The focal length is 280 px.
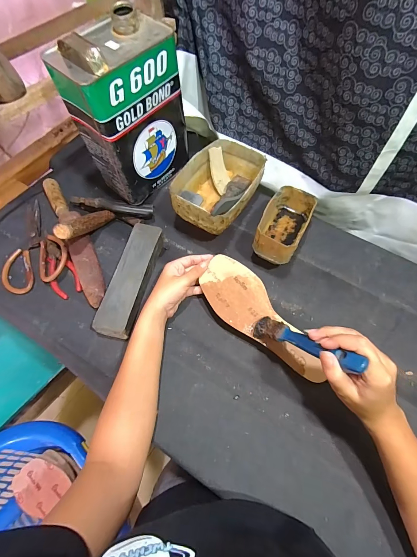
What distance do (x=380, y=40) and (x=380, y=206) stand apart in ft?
1.125

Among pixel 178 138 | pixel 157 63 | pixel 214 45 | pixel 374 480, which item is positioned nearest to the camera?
pixel 374 480

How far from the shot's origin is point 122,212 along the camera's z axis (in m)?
0.555

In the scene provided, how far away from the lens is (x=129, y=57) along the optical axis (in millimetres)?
366

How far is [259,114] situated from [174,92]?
0.271 m

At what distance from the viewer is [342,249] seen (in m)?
0.506

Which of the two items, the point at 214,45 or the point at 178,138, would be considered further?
the point at 214,45

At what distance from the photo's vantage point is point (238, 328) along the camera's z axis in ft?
1.339

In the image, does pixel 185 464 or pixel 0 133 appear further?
pixel 0 133

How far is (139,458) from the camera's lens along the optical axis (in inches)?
12.91

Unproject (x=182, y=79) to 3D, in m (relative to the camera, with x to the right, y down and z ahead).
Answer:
(-0.056, -0.431, 0.595)

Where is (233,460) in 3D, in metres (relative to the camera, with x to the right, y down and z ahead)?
(0.032, 0.233, 0.357)

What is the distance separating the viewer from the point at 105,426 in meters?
0.333

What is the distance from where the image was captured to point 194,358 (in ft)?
1.387

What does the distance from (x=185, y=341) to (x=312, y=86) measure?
53.0 cm

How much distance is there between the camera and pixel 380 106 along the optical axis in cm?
46.1

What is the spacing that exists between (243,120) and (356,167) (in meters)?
0.286

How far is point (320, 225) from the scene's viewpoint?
0.529 meters

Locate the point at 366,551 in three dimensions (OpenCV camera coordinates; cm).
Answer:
(18.0, 30.9, 31.6)

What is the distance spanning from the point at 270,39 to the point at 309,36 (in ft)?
0.261

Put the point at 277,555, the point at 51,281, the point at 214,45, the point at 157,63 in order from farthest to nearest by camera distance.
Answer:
the point at 214,45, the point at 51,281, the point at 157,63, the point at 277,555

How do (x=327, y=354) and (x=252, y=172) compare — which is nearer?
(x=327, y=354)

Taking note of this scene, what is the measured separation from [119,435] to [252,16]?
28.16 inches
